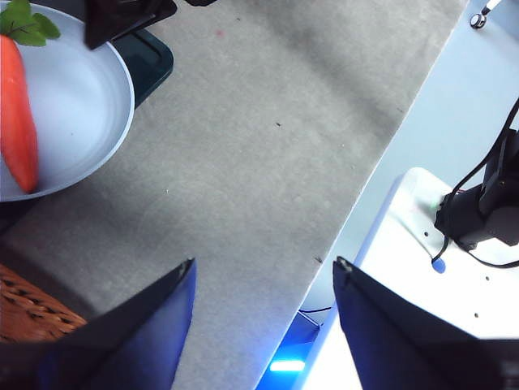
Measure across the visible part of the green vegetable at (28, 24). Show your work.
True size ≈ 3.3 cm
Edges: (15, 40), (39, 13)
Size in pixels = √((39 - 15)² + (40 - 13)²) = 36 px
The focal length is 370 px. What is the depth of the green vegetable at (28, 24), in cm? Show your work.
Distance from the camera = focal length × true size / size in pixels = 370 × 3.3 / 36 = 33.9 cm
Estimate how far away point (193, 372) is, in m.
0.07
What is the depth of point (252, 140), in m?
0.41
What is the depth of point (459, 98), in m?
1.48
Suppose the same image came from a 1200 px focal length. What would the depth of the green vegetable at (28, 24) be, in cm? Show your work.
Distance from the camera = focal length × true size / size in pixels = 1200 × 3.3 / 36 = 110.0 cm
